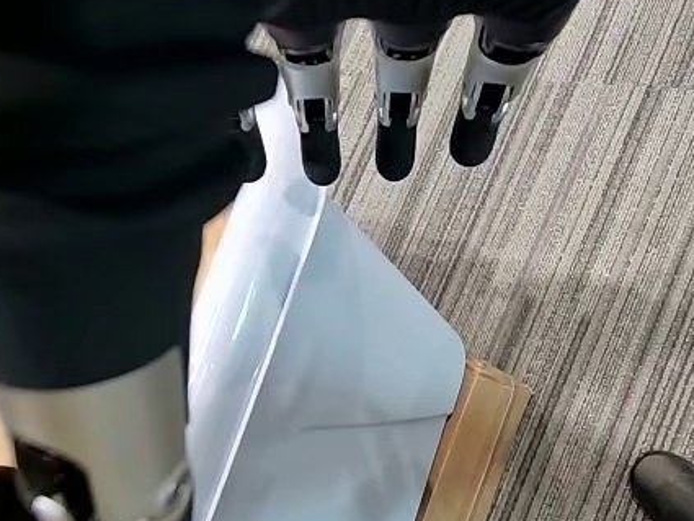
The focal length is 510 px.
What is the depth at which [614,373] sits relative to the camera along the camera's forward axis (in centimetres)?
54.0

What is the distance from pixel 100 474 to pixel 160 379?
0.055 ft

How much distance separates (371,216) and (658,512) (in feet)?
1.624

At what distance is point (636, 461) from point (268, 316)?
1.625 feet

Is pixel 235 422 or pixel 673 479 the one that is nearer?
pixel 235 422

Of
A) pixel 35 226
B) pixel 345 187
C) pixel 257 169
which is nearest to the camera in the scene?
pixel 35 226

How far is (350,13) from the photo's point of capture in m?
0.081

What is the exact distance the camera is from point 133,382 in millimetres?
68

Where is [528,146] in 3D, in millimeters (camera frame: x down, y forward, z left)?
(-151, 677, -239)

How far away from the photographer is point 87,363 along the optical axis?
6.3cm

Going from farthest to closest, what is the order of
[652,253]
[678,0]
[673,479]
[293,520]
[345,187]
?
[345,187] > [678,0] > [652,253] > [673,479] > [293,520]

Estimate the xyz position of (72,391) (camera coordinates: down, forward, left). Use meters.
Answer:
(0.016, 0.065, 0.034)

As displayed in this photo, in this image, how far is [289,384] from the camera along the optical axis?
0.205 metres

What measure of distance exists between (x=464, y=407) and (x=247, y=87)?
37.9 cm

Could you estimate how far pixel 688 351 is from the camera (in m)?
0.519

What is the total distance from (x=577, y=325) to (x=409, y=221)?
26.7 centimetres

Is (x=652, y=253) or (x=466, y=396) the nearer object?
(x=466, y=396)

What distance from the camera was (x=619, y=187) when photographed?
60.1cm

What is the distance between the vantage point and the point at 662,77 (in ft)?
2.038

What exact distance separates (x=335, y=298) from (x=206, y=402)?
0.260ft

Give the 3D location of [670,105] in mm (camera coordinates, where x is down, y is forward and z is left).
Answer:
(-183, 606, -382)

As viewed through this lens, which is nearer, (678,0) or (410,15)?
(410,15)

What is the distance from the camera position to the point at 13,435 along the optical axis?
7.0cm
